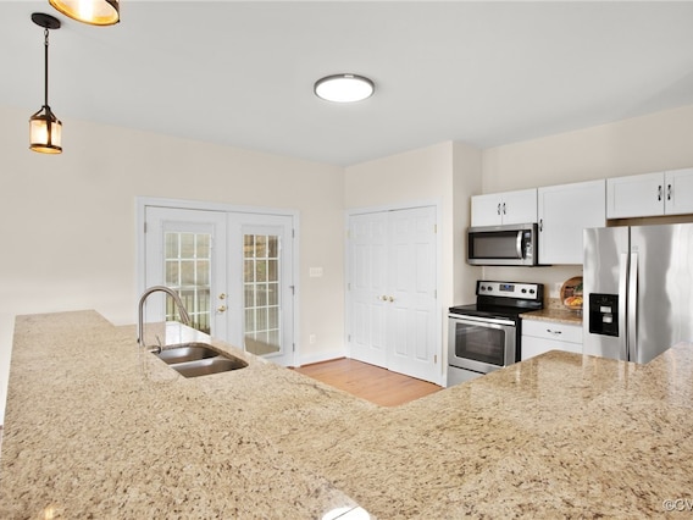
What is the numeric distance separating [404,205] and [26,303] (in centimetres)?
356

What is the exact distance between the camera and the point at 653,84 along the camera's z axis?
278cm

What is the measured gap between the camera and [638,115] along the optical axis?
3353 millimetres

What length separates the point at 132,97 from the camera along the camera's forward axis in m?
3.04

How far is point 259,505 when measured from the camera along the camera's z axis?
0.58m

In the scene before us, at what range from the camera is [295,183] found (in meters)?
4.94

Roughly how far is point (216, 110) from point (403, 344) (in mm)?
3037

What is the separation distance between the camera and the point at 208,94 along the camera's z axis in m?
2.99

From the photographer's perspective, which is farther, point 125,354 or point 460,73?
point 460,73

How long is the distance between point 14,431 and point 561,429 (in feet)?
3.93

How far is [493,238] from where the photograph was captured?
13.0ft

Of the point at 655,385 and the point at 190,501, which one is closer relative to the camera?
the point at 190,501

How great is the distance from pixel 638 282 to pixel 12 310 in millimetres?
4651

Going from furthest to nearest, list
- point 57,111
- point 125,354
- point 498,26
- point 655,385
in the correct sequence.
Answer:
point 57,111
point 498,26
point 125,354
point 655,385

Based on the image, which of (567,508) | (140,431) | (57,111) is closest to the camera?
(567,508)

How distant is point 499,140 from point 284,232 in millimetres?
2518

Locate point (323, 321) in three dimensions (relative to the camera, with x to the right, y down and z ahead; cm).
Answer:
(-28, 78, 522)

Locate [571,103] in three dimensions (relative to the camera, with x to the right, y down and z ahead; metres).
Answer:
(1.70, -1.18, 3.11)

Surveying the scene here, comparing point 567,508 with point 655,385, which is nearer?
point 567,508

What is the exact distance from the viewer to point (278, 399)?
49.5 inches

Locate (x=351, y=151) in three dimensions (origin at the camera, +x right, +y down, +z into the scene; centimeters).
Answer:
(6, -120, 460)

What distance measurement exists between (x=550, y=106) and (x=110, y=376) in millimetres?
3368

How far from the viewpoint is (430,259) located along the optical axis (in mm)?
4342
